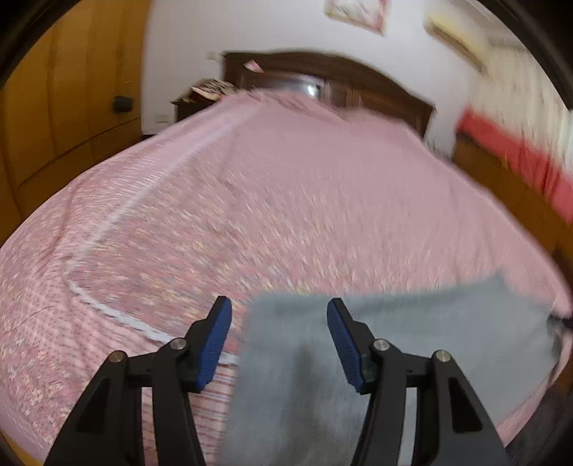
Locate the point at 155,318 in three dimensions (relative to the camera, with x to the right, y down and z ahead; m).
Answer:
(-0.110, 0.066, 0.165)

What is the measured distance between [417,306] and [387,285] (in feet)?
0.155

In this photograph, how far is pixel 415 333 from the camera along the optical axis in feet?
0.607

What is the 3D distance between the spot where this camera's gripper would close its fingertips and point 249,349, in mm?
63

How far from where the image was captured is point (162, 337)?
0.153m

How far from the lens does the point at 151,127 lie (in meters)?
2.101

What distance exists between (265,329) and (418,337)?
159mm

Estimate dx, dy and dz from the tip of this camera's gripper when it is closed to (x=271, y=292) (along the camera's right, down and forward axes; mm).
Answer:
(-7, 12, 80)

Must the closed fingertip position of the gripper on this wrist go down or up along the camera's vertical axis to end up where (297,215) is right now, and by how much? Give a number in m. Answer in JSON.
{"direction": "up", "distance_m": 0.077}

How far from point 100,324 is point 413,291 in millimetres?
353

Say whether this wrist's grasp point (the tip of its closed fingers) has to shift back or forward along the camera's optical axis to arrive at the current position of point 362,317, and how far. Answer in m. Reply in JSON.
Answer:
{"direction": "forward", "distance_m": 0.068}

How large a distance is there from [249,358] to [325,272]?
134mm

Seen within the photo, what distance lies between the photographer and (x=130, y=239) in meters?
0.231

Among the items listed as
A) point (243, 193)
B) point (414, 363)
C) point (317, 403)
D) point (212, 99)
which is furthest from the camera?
point (212, 99)

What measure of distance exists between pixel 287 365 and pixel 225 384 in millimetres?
51

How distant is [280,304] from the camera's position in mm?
200

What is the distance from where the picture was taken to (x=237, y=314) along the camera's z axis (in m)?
0.187

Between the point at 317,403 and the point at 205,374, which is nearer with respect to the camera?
the point at 205,374

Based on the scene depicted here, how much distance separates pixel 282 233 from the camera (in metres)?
0.288

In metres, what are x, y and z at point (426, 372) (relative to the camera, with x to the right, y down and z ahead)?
(0.058, 0.050, 0.061)

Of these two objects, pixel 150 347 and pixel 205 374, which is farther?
pixel 150 347

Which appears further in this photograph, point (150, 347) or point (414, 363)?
point (150, 347)

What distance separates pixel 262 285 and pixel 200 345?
0.145 m

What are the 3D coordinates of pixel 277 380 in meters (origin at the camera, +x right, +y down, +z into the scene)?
(-0.001, 0.103, 0.145)

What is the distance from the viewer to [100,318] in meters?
0.147

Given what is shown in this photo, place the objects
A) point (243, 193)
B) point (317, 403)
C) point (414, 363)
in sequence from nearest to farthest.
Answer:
point (414, 363) → point (317, 403) → point (243, 193)

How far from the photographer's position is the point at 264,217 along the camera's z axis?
1.011 feet
